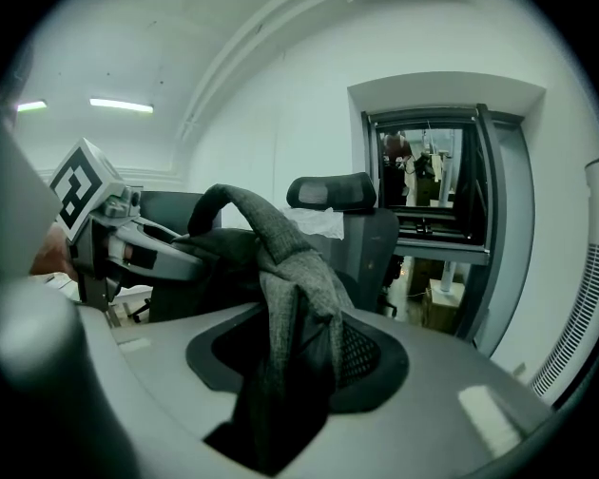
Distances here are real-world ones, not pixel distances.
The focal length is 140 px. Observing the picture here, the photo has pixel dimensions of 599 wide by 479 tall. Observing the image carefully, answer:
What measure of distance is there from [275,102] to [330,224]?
124.6 centimetres

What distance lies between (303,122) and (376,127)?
0.512 meters

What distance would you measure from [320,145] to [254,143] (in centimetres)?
79.1

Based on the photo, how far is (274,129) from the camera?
0.982 m

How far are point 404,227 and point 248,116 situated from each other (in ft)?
6.415

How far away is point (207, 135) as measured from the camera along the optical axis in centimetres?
208.2

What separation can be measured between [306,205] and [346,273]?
0.335 metres

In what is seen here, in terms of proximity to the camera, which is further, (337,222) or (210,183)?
(210,183)

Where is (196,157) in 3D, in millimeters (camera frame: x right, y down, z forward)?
(-2337, -1844, 2559)

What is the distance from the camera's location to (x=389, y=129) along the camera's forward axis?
2.512 ft

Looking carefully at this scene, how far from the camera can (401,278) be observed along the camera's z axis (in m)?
1.986

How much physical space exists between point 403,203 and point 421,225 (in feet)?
1.173

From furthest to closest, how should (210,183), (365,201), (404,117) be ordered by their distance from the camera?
(210,183) > (404,117) > (365,201)

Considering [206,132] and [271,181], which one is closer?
[271,181]

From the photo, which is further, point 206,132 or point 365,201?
point 206,132

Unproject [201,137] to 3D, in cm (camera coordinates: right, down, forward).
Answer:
(-219.1, -225.5, 239.8)

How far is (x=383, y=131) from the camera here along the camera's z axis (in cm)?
79.2

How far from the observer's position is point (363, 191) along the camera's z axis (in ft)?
1.671

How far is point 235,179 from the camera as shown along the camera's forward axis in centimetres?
143.0

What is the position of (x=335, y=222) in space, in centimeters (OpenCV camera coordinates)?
(14.3, -6.6, 56.4)

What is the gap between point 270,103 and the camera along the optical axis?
3.248 ft

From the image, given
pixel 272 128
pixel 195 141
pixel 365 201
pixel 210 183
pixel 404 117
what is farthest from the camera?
pixel 195 141

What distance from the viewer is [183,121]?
6.126 feet
